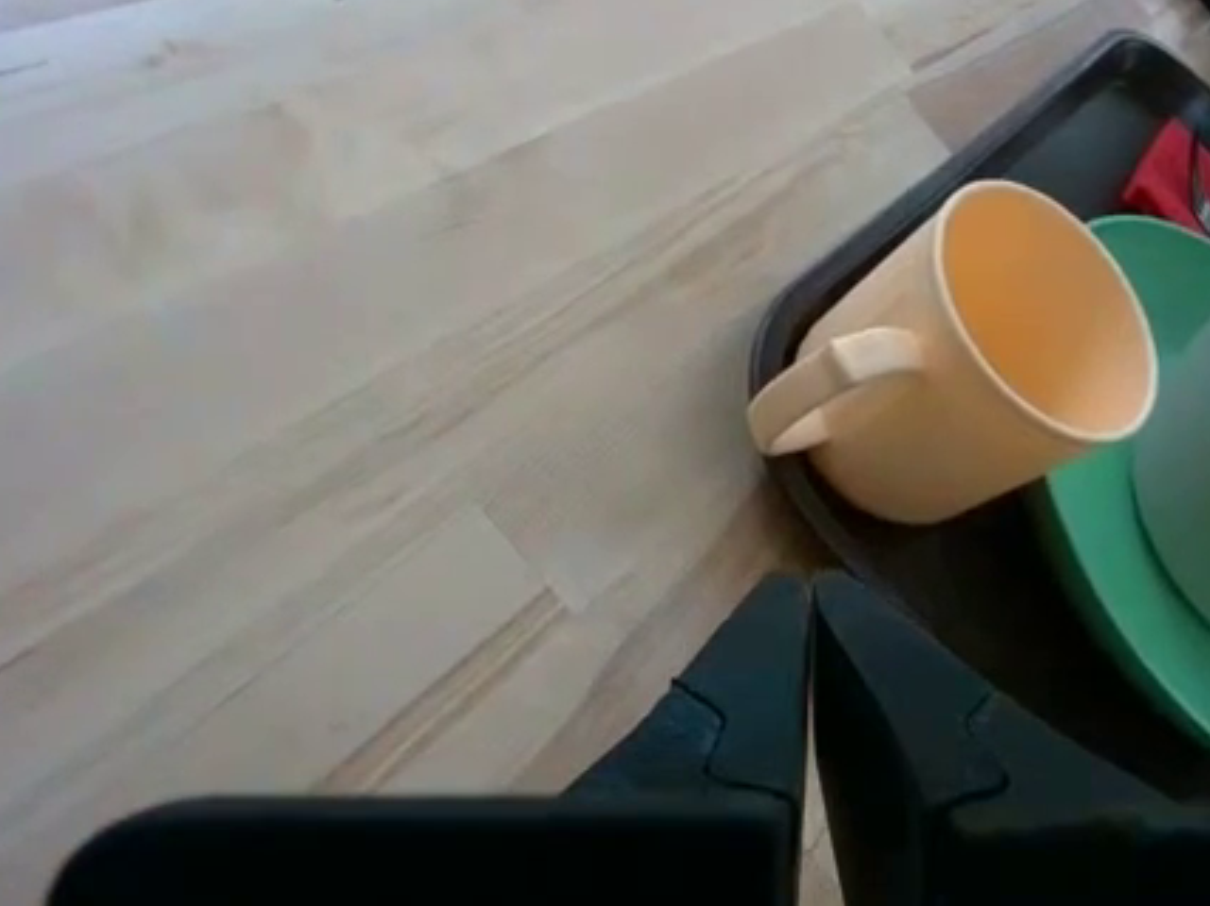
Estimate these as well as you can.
To pick up the cup at [970, 372], how wide is it across, in centimeters? No need to be exact.
8 cm
From end to end, how long is the cup at [970, 372], in centimeters? No need to be exact.
12 cm
